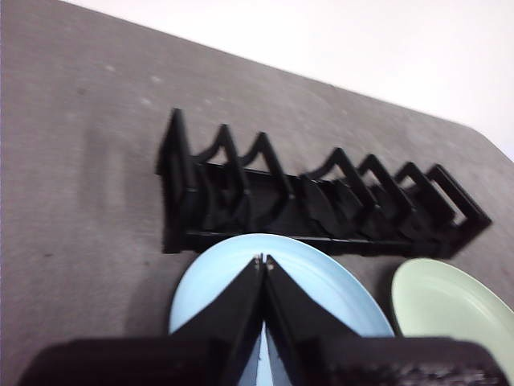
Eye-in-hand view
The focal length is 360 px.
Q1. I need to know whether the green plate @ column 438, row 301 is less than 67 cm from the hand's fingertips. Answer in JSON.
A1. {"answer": true}

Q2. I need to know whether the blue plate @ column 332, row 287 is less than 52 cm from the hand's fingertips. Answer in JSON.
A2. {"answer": true}

